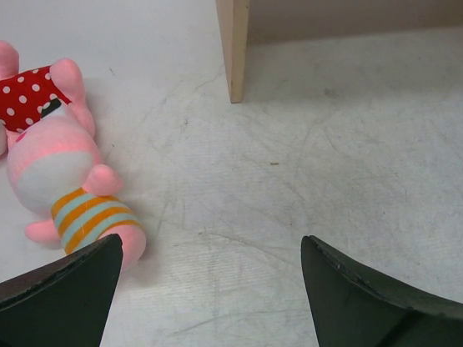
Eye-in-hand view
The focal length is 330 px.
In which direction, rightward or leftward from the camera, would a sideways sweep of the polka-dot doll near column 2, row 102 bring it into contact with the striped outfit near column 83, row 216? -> rightward
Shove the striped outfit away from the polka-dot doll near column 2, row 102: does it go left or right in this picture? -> right
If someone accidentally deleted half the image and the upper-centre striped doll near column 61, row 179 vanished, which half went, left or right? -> left
